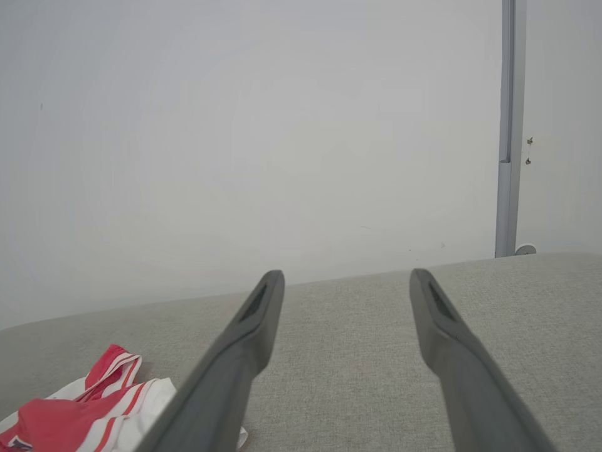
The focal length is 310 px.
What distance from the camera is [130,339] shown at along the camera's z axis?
1.426ft

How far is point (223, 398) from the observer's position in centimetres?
6.9

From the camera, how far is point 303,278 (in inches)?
24.83

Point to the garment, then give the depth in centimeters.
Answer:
[84,417], 22.3 centimeters

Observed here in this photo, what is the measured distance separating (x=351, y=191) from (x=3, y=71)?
0.621 meters

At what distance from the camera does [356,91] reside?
49.9cm

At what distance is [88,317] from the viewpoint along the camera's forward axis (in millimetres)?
540

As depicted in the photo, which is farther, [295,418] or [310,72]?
[310,72]

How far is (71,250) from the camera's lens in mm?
671

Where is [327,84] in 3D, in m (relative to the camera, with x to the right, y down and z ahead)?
(0.043, -0.229, 0.500)

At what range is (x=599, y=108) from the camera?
19.51 inches

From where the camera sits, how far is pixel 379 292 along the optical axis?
0.400 m

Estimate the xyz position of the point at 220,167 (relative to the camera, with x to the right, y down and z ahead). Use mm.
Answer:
(-141, -104, 572)

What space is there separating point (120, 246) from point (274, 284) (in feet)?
2.139

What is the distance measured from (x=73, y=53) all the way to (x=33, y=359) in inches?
18.31

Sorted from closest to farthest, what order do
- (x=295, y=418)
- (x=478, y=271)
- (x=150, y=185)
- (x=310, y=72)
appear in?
(x=295, y=418) → (x=478, y=271) → (x=310, y=72) → (x=150, y=185)

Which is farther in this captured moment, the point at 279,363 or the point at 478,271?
the point at 478,271

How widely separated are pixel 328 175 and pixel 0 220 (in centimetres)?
65.7
